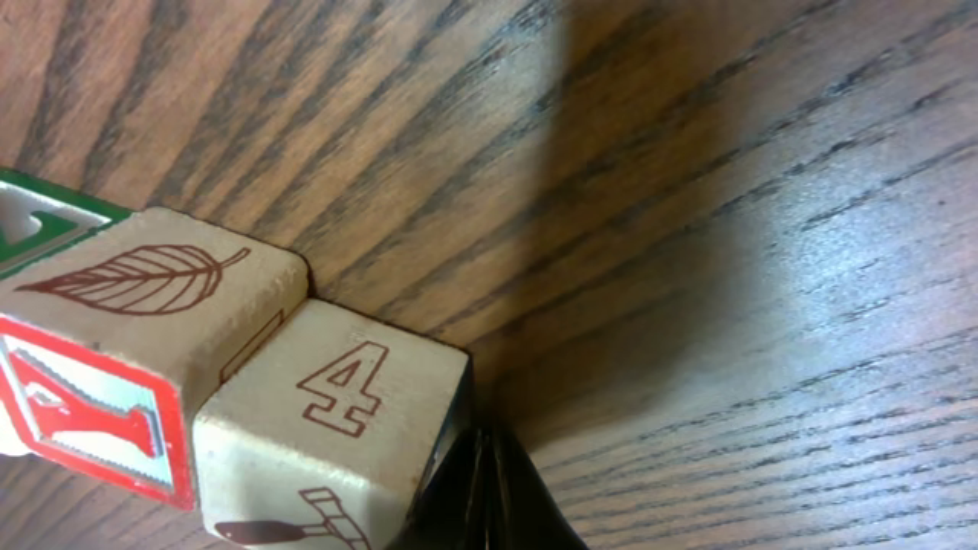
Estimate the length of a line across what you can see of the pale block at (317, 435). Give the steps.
Actual span ≈ 3.0 cm
Endpoints: (211, 397), (426, 474)
Apparent span = √((426 − 211)² + (474 − 397)²) = 228 px
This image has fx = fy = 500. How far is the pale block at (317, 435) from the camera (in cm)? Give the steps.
Distance from the camera = focal length × actual span ÷ apparent span = 500 × 3.0 ÷ 228 = 6.6 cm
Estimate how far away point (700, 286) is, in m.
0.071
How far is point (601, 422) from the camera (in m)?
0.088
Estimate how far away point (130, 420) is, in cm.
6.3
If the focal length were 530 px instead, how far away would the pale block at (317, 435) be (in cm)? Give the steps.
Distance from the camera = focal length × actual span ÷ apparent span = 530 × 3.0 ÷ 228 = 7.0 cm
